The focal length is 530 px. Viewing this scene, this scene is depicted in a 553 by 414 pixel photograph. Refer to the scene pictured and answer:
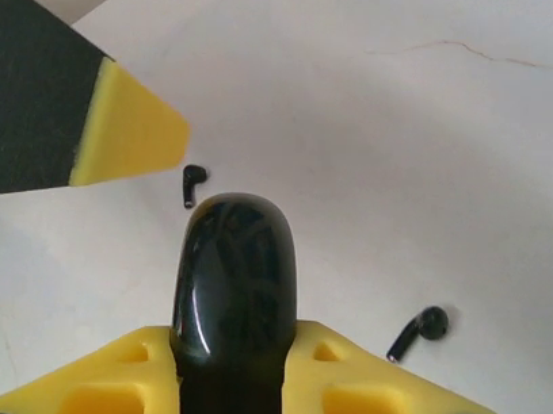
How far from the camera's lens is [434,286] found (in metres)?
0.266

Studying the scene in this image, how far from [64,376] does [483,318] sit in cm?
21.6

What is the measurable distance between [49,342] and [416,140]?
25.9 cm

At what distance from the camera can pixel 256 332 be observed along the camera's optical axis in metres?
0.081

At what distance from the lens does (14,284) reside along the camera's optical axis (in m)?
0.374

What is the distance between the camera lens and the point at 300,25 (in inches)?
16.96

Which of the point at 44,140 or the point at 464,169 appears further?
the point at 464,169

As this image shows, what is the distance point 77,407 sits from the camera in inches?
2.76

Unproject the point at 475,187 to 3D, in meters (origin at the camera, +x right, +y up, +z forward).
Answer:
(0.103, 0.011, 0.288)

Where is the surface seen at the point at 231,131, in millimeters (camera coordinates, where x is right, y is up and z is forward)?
(-33, 55, 384)

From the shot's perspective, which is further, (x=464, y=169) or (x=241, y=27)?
(x=241, y=27)

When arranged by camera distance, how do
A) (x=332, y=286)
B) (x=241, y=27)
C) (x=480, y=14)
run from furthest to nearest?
(x=241, y=27) > (x=480, y=14) > (x=332, y=286)

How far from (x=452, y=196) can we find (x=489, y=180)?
0.021 metres

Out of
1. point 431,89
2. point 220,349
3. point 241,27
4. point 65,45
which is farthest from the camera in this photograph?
point 241,27

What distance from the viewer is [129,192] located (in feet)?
1.264

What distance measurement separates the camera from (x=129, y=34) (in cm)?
53.3

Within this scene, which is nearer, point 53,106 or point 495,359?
point 53,106

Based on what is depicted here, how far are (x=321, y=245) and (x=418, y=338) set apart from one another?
0.237 ft

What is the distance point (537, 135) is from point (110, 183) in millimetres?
287

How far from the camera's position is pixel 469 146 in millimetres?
304

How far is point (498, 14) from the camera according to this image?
0.355m

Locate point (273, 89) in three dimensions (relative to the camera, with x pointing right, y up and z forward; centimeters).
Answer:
(-0.3, 8.8, 39.5)

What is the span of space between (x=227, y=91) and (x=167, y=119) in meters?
0.263
